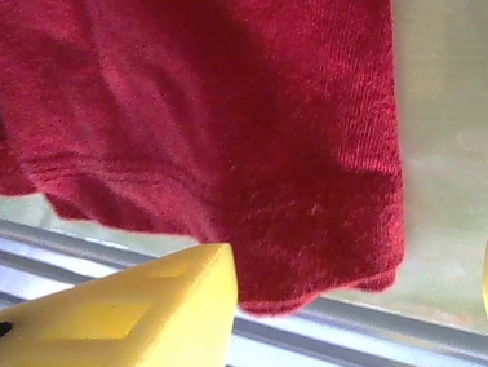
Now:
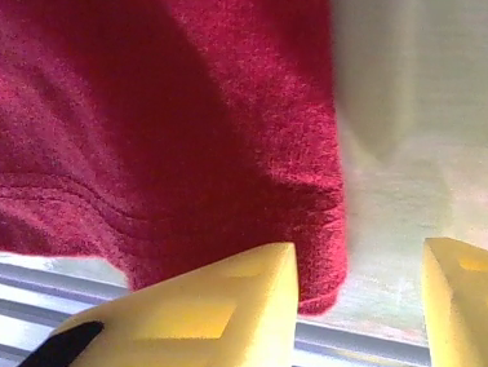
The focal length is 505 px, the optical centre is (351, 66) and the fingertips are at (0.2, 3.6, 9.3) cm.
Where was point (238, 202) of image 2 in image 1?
[312, 184]
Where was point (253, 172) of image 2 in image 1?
[326, 158]
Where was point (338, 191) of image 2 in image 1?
[398, 178]
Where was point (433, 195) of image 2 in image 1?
[480, 184]
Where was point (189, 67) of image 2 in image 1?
[278, 69]
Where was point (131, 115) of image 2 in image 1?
[229, 107]
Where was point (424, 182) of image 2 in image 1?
[472, 172]
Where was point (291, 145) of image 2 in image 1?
[358, 135]
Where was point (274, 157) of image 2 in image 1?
[344, 145]
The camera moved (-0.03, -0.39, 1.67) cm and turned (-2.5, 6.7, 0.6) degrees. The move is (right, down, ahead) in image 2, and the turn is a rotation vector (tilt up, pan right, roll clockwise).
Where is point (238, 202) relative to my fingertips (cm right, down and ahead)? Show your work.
Match in image 1: (312, 184)
Lens distortion: small
Without the rotation = (312, 184) rotated by (2.5, -6.7, -0.6) degrees = (254, 163)
Shift in y = 163 - 202 = -39 px
Pixels from centre = 163 - 66 = 97 px
Depth = (focal length × move down - pixels from centre × move ahead) / shift = (505 × (-0.39) - 97 × 1.67) / (-39) = (-196.95 - 161.99) / (-39) = -358.94 / (-39) = 9.2 cm
Right of the camera = (x - centre x) × depth / focal length = (238 - 351) × 9.2 / 505 = -2.1 cm
Down from the camera = (y - centre y) × depth / focal length = (202 - 66) × 9.2 / 505 = 2.5 cm
From the fingertips = (right, down, depth) - fingertips = (-2.1, 2.5, 9.2) - (0.2, 3.6, 9.3) = (-2.3, -1.1, -0.1) cm
Between the fingers? maybe
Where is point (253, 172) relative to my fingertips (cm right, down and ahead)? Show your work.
Match in image 1: (326, 158)
Lens distortion: small
Without the rotation = (326, 158) rotated by (2.5, -6.7, -0.6) degrees = (267, 137)
Shift in y = 137 - 172 = -35 px
Pixels from centre = 137 - 66 = 71 px
Depth = (focal length × move down - pixels from centre × move ahead) / shift = (505 × (-0.39) - 71 × 1.67) / (-35) = (-196.95 - 118.57) / (-35) = -315.52 / (-35) = 9.0 cm
Right of the camera = (x - centre x) × depth / focal length = (253 - 351) × 9.0 / 505 = -1.7 cm
Down from the camera = (y - centre y) × depth / focal length = (172 - 66) × 9.0 / 505 = 1.9 cm
From the fingertips = (right, down, depth) - fingertips = (-1.7, 1.9, 9.0) - (0.2, 3.6, 9.3) = (-1.9, -1.7, -0.3) cm
Between the fingers? maybe
